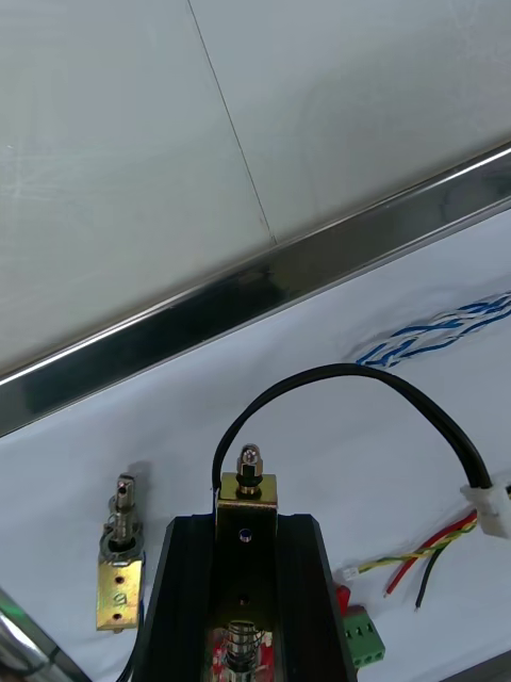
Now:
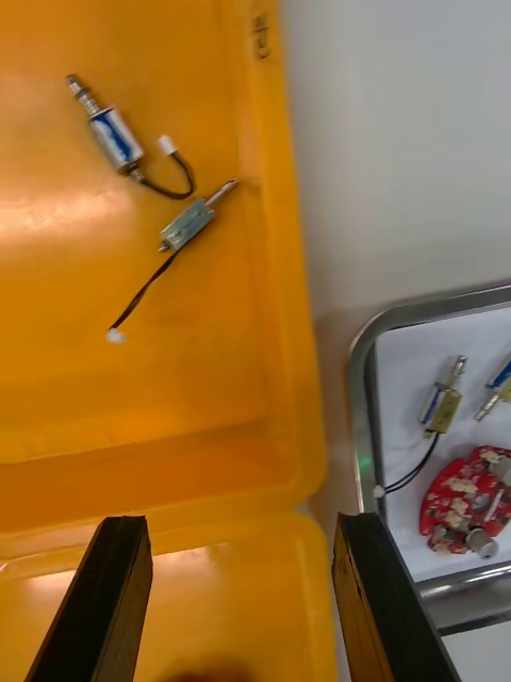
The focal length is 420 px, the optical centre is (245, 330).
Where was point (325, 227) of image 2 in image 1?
out of view
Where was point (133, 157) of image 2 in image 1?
out of view
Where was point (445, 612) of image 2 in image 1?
out of view
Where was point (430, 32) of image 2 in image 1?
out of view
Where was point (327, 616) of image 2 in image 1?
out of view
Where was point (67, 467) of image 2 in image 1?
out of view
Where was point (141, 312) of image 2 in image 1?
out of view
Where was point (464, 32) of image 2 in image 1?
out of view
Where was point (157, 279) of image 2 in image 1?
out of view
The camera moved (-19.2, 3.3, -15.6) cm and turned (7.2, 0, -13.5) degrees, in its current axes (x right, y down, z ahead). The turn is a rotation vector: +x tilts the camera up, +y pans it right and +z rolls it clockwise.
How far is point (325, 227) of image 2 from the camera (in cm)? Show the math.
Match in image 1: out of view, so can't triangulate
Estimated depth ≈ 25.7 cm
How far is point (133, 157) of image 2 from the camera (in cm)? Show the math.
Match in image 1: out of view, so can't triangulate
Estimated depth ≈ 22.2 cm
